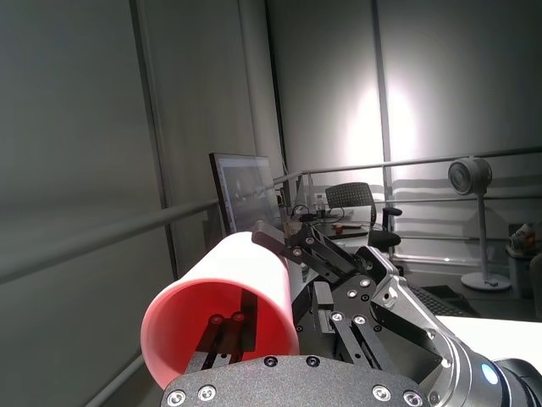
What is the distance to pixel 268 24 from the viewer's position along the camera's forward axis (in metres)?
3.17

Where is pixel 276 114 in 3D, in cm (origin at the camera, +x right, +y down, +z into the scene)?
(8.3, -88.0, 332.0)

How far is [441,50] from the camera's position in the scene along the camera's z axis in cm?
263.1

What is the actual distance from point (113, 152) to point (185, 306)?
1050mm

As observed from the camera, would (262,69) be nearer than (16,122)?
No

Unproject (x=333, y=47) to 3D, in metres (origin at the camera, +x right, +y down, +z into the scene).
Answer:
(0.584, -1.391, 2.964)

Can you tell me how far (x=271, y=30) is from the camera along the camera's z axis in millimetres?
3165

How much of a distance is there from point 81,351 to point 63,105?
2.219 feet

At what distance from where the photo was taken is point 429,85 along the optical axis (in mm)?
2713

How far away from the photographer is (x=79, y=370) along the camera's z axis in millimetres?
886

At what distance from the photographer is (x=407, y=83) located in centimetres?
277.8

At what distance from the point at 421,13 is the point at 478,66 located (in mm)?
619

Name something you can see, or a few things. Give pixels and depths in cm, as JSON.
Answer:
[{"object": "white standing fan", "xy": [474, 182], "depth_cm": 236.2}, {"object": "grey rail", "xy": [407, 162], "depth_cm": 287.7}, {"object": "black office chair", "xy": [356, 203], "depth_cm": 293.9}, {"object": "dark monitor", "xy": [240, 191], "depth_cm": 113.7}]

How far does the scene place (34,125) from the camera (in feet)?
2.71

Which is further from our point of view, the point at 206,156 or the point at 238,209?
the point at 206,156

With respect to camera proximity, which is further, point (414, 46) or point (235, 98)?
point (414, 46)

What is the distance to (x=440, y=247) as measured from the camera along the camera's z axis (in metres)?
2.95

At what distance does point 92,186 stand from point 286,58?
2.64m
